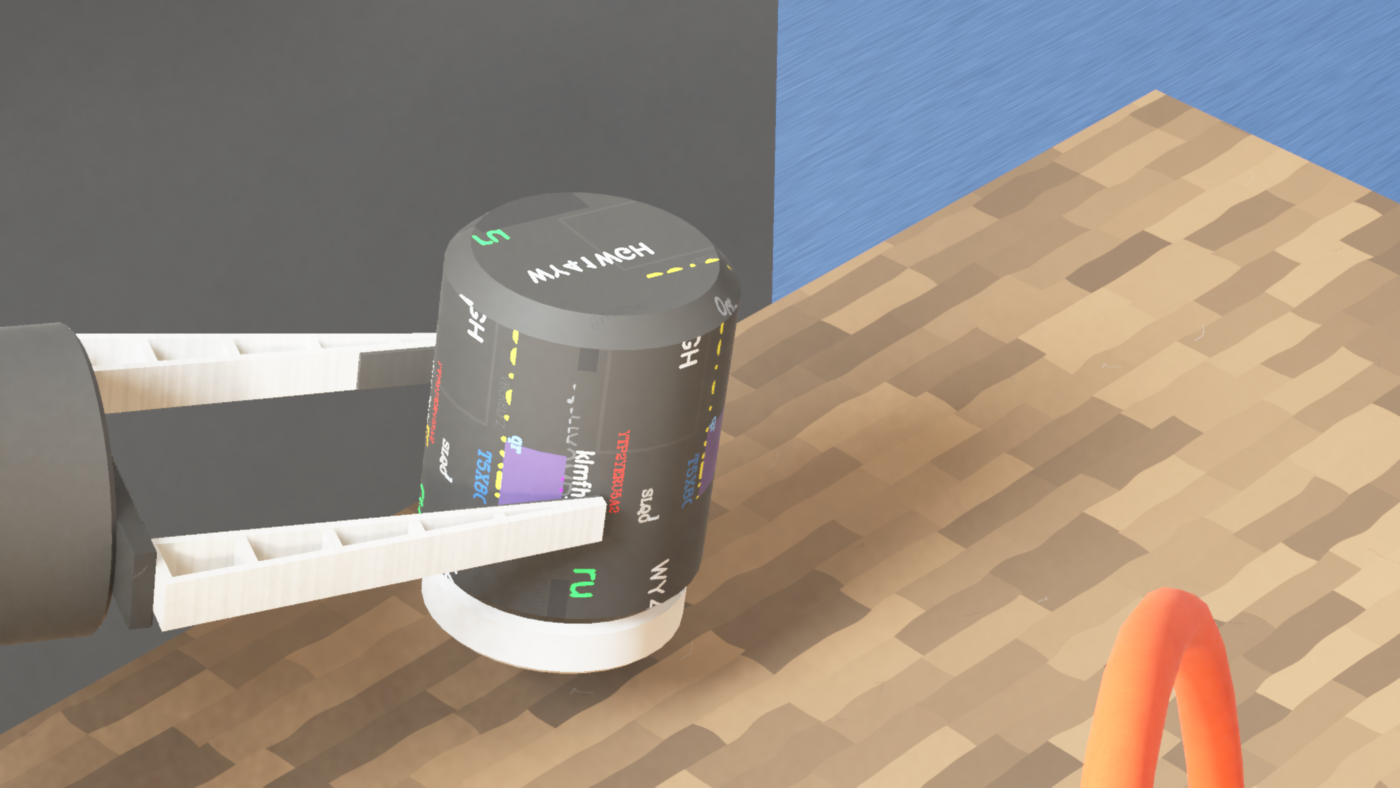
- Is the jar at 579,407 or is the spot at 387,322 the farther one from the camera?
- The spot at 387,322.
- How far away from the viewer does the spot at 618,311 sit, in metres?
- ~0.987m.
- Let me know the depth of the spot at 924,609. (in metres)
- ~1.110m.
- What's the z-distance of the spot at 48,557 from the camera, in metres?
- ~0.953m.
- How far from the camera would you say the spot at 1240,711 is, in metres?
- ~1.076m.
- What's the distance to the spot at 678,513 from the camera position, in metres?
- ~1.021m.
- Report the depth value at the spot at 270,366. (in metres)
- ~1.040m.
